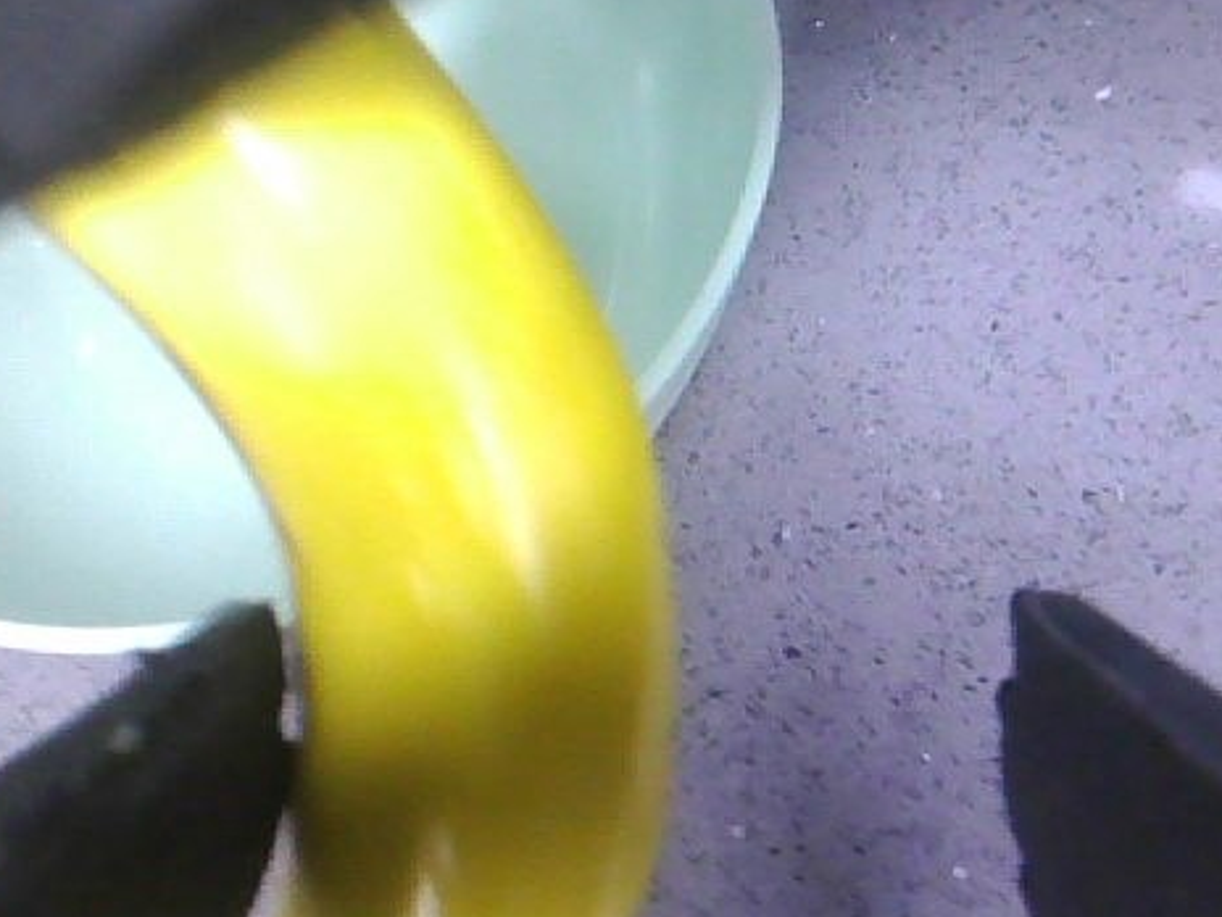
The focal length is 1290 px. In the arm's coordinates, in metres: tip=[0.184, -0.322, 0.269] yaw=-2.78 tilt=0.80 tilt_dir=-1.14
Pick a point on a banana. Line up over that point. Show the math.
Banana: at (456, 544)
Where the gripper would land: (637, 754)
Offset right in the image ≈ -0.012 m
Offset up in the image ≈ 0.010 m
Image right, in the arm's axes = (cos(yaw), sin(yaw)) = (cos(-2.78), sin(-2.78)) = (-0.935, -0.354)
Image up, in the arm's axes = (-sin(yaw), cos(yaw)) = (0.354, -0.935)
Move = offset right · image right + offset up · image up = -0.012 · (-0.935, -0.354) + 0.010 · (0.354, -0.935) = (0.015, -0.005) m
New position = tip + move = (0.184, -0.322) + (0.015, -0.005) = (0.199, -0.327) m
Distance to move = √(0.015² + (-0.005)²) = 0.016 m
Lined up to begin with (within 0.02 m)? 0.016 < 0.02, so yes
